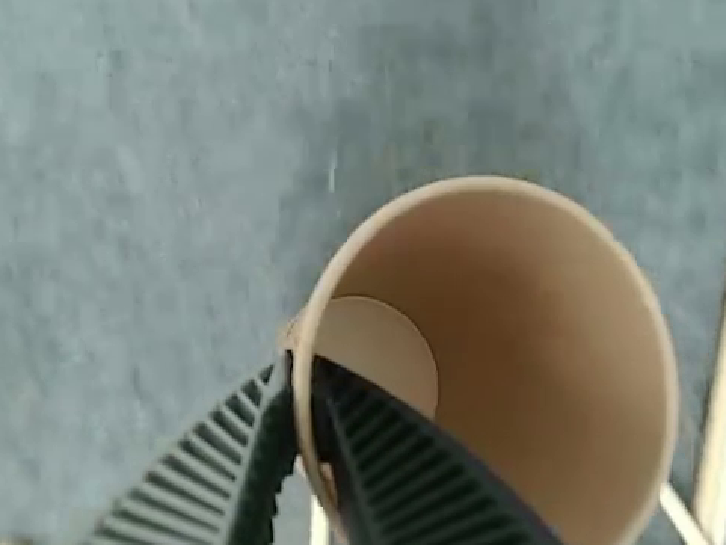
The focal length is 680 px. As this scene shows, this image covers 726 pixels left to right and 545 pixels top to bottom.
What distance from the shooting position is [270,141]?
23.0 centimetres

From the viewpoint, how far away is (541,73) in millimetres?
218

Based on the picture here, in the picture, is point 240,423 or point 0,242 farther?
point 0,242

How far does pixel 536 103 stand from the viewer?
0.22 meters

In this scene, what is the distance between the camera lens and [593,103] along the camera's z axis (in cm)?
21.8

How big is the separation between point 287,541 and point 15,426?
0.343 ft

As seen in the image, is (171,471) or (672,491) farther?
(672,491)

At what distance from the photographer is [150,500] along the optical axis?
0.305ft

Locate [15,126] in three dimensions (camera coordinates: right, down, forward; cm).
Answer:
(-12.4, -5.2, 24.7)

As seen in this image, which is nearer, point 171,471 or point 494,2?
point 171,471

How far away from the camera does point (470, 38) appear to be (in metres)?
0.22

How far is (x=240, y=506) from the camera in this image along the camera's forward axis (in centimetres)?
9.3

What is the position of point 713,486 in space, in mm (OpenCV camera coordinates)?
(115, 70, 220)

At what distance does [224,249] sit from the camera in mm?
237

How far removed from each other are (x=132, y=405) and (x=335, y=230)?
0.09 metres

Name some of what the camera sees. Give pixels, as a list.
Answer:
- paper cup (522, 352)

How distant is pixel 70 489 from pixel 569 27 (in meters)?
0.23
